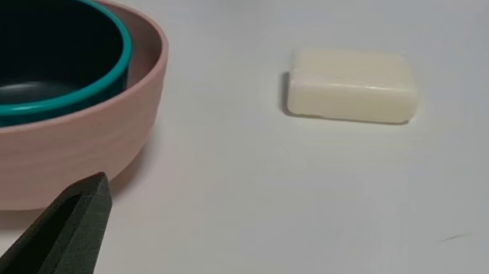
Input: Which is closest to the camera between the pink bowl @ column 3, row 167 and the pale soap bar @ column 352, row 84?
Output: the pink bowl
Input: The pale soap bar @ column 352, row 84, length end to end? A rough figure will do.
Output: 8 centimeters
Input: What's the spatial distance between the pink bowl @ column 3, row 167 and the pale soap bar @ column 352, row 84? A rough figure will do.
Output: 22 centimeters
